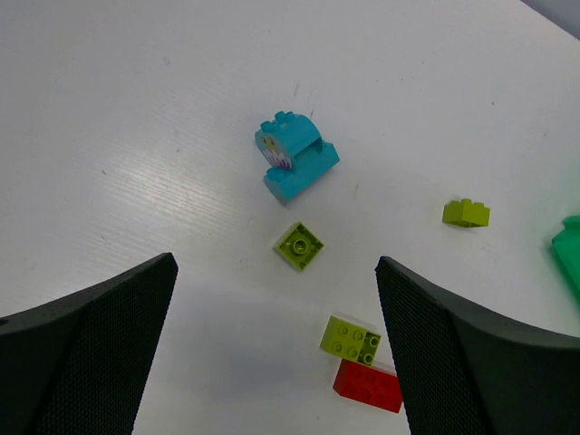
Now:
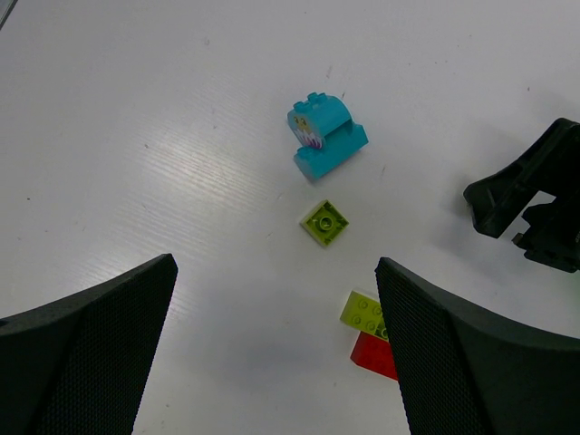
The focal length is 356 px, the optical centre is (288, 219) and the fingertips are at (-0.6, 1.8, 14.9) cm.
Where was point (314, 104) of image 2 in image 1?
[281, 123]
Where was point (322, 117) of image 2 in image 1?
[290, 136]
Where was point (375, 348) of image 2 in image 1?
[358, 376]
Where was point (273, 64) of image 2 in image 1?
[238, 83]
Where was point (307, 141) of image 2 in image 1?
[277, 162]
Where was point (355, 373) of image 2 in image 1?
[339, 403]
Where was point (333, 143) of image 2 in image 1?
[304, 163]
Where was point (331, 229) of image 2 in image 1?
[306, 253]
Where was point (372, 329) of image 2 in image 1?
[354, 356]
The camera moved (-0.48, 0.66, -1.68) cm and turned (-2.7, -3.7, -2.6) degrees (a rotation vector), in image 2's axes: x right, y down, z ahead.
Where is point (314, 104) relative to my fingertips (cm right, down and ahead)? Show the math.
In image 1: (281, 123)
Lens distortion: small
Corrected for the turn = (281, 123) rotated by (2.7, 3.7, 2.6) degrees = (309, 105)
Parallax in x = 309 − 314 = -5 px, too small to triangulate
Depth ≈ 30.7 cm
Right of the camera = (x − centre x) × depth ÷ focal length = (314 − 288) × 30.7 ÷ 356 = 2.2 cm
Down from the camera = (y − centre y) × depth ÷ focal length = (104 − 219) × 30.7 ÷ 356 = -9.9 cm
From the fingertips = (right, down, depth) − fingertips = (2.2, -9.9, 30.7) − (-0.6, 1.8, 14.9) = (2.8, -11.7, 15.8) cm
Is that point where the fingertips would close? no
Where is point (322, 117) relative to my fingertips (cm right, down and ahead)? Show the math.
In image 1: (290, 136)
Lens distortion: small
Corrected for the turn = (290, 136) rotated by (2.7, 3.7, 2.6) degrees = (317, 119)
Parallax in x = 317 − 322 = -5 px, too small to triangulate
Depth ≈ 29.7 cm
Right of the camera = (x − centre x) × depth ÷ focal length = (322 − 288) × 29.7 ÷ 356 = 2.8 cm
Down from the camera = (y − centre y) × depth ÷ focal length = (117 − 219) × 29.7 ÷ 356 = -8.5 cm
From the fingertips = (right, down, depth) − fingertips = (2.8, -8.5, 29.7) − (-0.6, 1.8, 14.9) = (3.4, -10.3, 14.8) cm
Is that point where the fingertips would close? no
